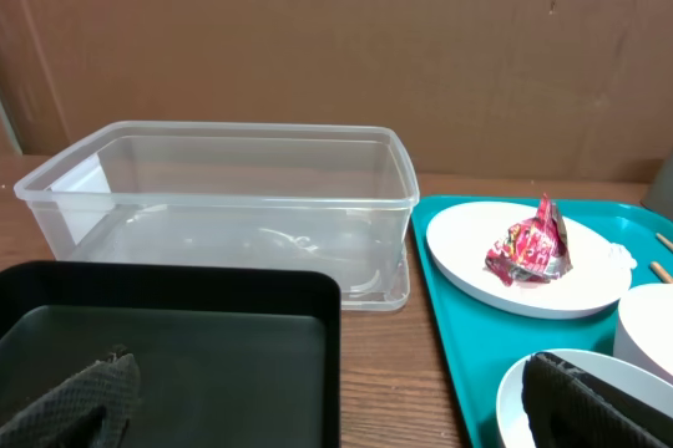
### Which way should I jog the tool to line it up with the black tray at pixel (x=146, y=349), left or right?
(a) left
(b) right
(a)

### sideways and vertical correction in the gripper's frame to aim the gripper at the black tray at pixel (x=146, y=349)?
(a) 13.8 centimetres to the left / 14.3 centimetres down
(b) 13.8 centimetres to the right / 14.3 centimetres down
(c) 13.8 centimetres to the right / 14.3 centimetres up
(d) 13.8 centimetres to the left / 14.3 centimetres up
(a)

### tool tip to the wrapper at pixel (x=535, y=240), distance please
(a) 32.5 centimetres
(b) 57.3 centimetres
(a)

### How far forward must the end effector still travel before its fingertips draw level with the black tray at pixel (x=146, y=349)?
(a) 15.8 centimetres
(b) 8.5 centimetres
(a)

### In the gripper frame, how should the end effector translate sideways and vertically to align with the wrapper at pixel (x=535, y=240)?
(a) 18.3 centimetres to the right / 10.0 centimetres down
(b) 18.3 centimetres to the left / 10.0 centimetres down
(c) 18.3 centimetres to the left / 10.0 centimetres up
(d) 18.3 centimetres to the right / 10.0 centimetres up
(a)

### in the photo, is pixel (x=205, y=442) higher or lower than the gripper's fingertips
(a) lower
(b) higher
(a)

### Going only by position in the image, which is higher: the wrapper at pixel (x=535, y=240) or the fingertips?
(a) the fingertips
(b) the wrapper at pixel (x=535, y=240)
(b)

